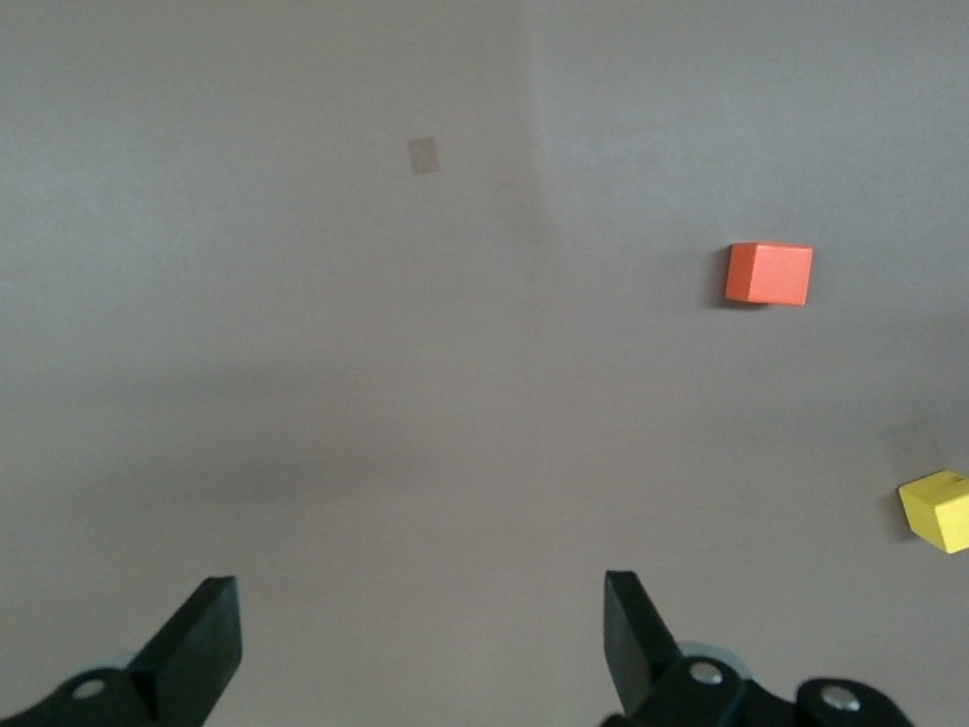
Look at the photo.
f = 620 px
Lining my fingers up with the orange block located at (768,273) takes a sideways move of two hundred sixty-one millimetres right.
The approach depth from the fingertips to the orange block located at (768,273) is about three hundred fifty-three millimetres.
